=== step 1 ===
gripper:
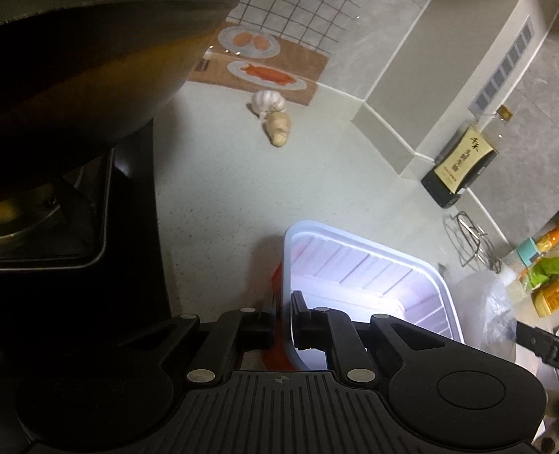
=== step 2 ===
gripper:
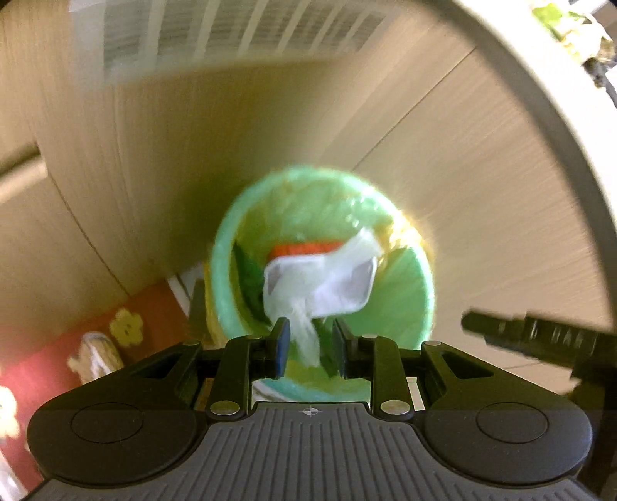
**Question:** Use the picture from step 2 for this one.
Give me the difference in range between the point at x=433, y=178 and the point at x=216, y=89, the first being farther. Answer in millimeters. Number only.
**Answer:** 188

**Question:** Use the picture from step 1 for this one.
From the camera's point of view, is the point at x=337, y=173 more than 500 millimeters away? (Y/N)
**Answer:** N

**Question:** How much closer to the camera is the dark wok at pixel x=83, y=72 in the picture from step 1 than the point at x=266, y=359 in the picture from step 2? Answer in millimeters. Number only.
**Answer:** 43

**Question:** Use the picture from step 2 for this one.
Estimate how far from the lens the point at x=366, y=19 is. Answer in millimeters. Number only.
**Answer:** 199

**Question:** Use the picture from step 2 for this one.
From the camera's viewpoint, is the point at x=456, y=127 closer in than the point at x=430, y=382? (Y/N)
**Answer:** N

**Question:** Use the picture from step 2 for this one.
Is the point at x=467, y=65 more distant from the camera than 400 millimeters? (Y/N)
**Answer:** N

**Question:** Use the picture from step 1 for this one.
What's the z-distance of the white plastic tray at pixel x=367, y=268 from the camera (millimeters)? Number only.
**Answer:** 224

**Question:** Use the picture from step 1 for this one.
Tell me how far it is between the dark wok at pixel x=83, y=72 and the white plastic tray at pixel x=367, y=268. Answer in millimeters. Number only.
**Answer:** 230

